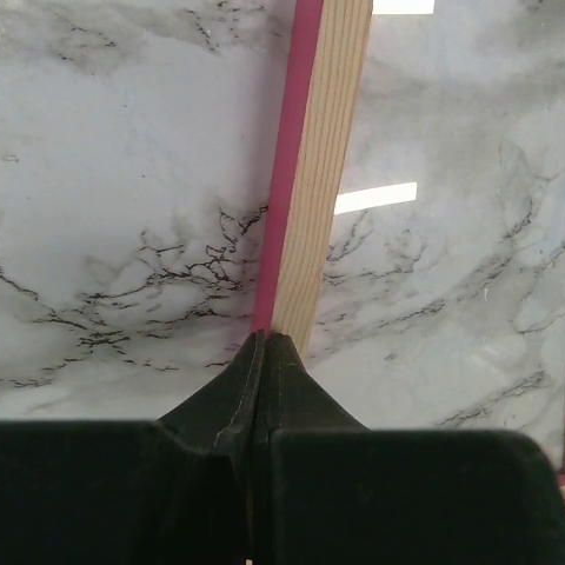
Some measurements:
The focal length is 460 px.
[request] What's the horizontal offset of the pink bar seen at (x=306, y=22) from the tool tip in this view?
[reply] 0.4 inches to the right
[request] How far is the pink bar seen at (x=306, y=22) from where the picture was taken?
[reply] About 5.0 inches
